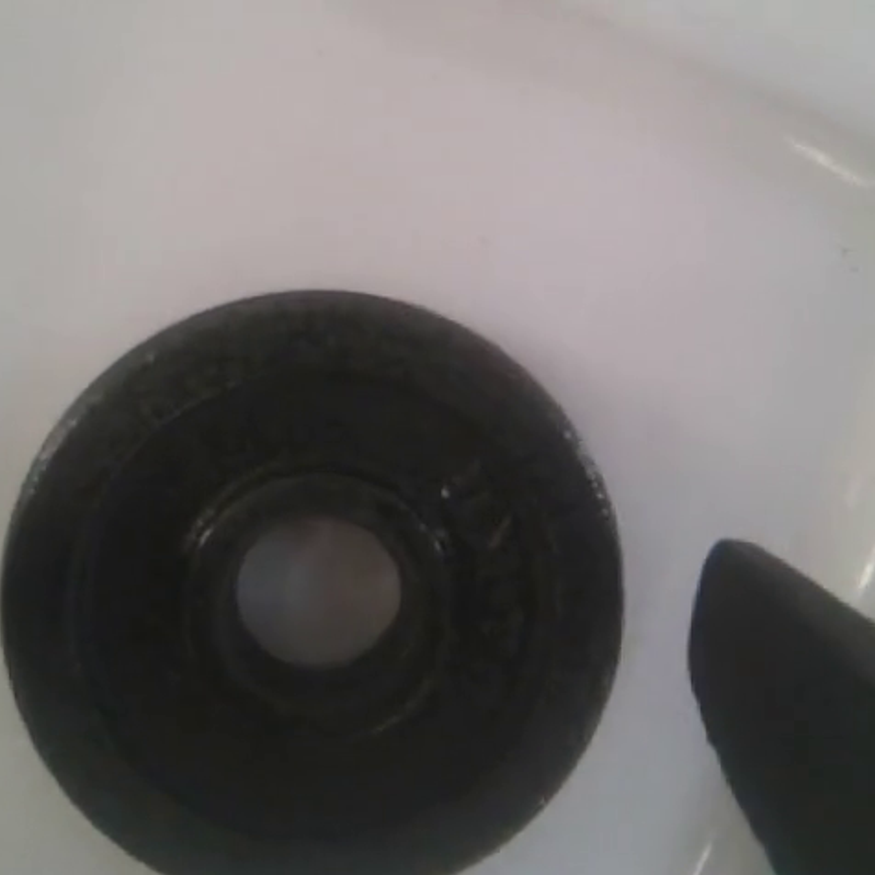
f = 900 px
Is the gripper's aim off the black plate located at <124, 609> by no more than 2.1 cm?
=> no
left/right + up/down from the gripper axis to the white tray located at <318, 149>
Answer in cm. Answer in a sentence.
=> Aligning the claw with the white tray located at <318, 149> in the tool frame takes 0.4 cm left and 5.8 cm up.
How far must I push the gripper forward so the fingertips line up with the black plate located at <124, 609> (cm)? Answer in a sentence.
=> In the gripper's forward direction, the gap from the tips to the black plate located at <124, 609> measures 1.9 cm.
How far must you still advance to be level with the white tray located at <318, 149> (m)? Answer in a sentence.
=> Moving straight along its axis, the tool tip reaches the level of the white tray located at <318, 149> after 0.062 m.
